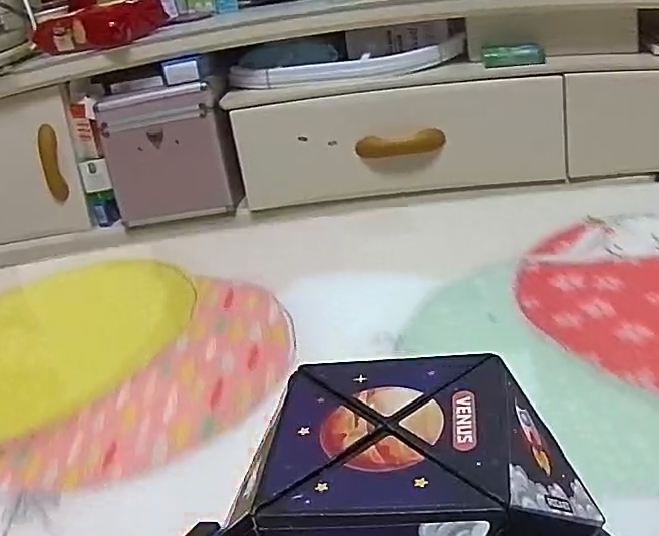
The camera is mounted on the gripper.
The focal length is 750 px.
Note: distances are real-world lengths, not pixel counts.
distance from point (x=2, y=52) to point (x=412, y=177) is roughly 0.72 meters
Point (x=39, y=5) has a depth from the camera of 1.20 meters.
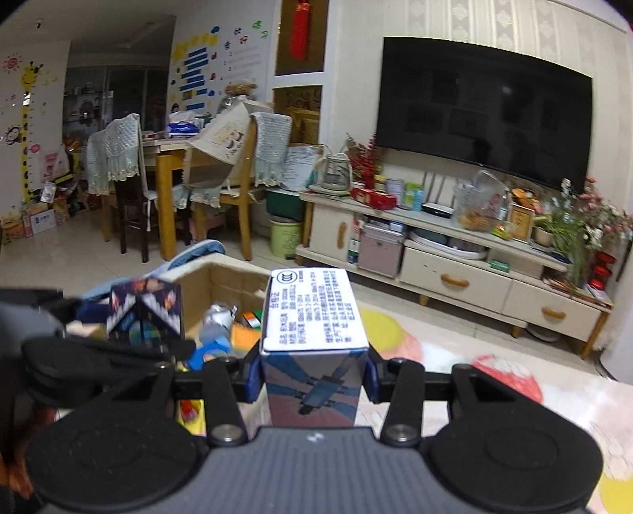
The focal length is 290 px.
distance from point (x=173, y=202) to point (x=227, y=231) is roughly 0.53 meters
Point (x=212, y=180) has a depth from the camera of 1.49 meters.
